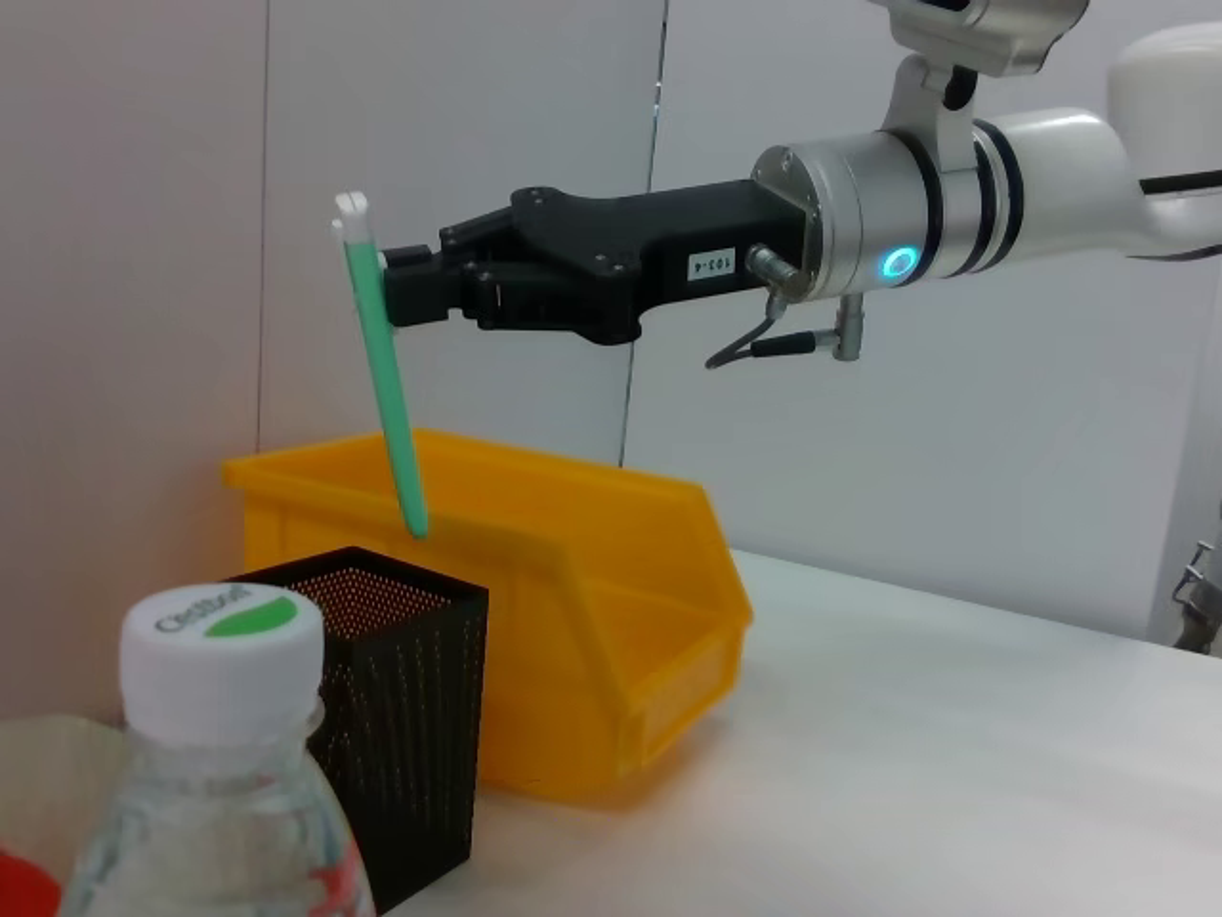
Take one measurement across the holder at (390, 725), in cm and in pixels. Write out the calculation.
True size: about 12.1 cm
Opposite edges: (344, 549), (471, 836)
Size in the image = sqrt((471 - 344)^2 + (836 - 549)^2) = 314 px
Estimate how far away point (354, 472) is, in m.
0.608
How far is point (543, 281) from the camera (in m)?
0.391
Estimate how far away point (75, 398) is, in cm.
49.1
